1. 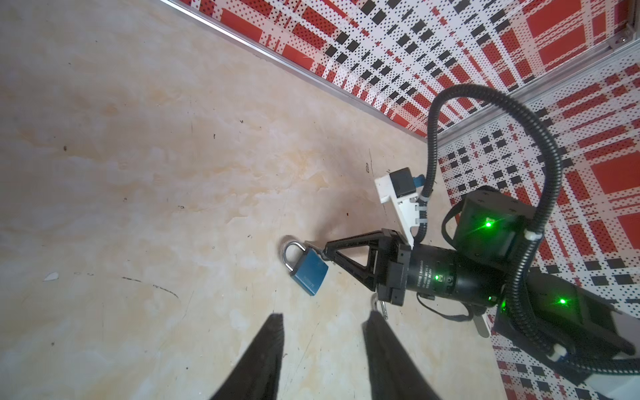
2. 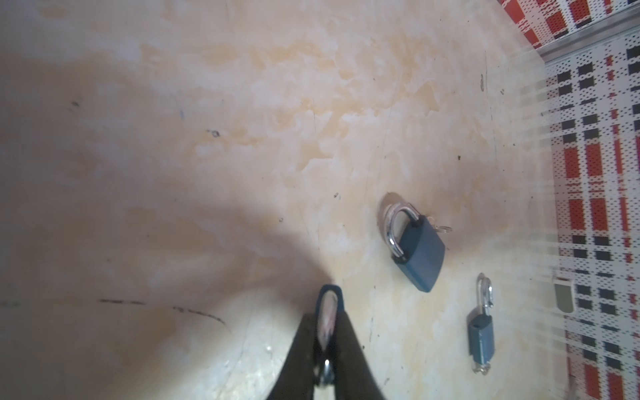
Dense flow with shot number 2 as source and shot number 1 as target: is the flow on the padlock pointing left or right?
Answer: left
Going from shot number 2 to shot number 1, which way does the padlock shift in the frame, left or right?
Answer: left
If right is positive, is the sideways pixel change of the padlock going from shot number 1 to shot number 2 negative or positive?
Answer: positive
